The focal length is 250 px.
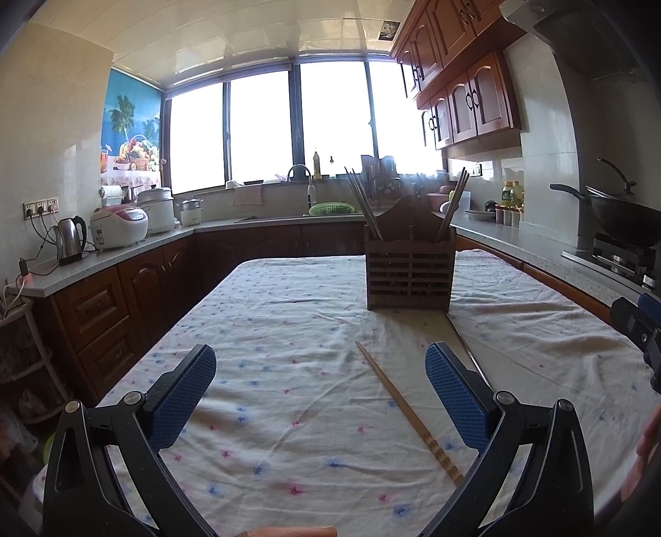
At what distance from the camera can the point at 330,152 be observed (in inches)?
79.22

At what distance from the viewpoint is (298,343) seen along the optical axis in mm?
328

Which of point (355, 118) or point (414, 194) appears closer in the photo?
point (414, 194)

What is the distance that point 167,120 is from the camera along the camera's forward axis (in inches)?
74.52

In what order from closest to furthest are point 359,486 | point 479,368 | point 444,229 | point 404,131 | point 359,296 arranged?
point 359,486 < point 479,368 < point 444,229 < point 359,296 < point 404,131

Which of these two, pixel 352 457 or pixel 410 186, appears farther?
pixel 410 186

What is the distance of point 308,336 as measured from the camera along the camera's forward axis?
34.4cm

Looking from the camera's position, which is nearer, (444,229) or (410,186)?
(444,229)

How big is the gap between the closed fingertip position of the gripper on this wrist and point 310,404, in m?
0.128

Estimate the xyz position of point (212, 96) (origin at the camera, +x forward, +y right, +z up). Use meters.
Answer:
(1.871, -1.008, 1.675)

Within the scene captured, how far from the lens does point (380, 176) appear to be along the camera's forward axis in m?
1.689

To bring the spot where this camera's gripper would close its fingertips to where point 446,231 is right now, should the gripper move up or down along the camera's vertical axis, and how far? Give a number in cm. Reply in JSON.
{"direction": "up", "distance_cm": 10.1}

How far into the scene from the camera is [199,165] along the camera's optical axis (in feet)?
6.805

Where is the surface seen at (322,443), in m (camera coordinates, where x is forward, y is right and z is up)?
(0.175, 0.004, -0.140)

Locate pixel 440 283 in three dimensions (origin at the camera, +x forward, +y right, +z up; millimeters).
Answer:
(374, 194, -20)

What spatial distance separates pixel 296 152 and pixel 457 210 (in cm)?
139.5

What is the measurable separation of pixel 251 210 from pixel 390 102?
5.148 feet

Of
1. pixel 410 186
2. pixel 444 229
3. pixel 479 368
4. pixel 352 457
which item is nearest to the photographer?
pixel 352 457

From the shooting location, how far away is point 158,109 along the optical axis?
1744 millimetres

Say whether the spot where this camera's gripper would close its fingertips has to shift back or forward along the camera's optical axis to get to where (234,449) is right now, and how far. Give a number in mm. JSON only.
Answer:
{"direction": "forward", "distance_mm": 34}

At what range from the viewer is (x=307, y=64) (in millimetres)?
1778

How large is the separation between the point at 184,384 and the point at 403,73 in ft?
7.806

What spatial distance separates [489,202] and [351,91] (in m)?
1.512

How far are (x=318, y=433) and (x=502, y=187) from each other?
165.9 cm

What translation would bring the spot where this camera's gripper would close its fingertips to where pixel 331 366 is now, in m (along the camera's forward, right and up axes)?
(0.148, 0.015, -0.074)

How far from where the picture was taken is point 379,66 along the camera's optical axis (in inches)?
68.78

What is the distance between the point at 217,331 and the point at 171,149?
2.481 metres
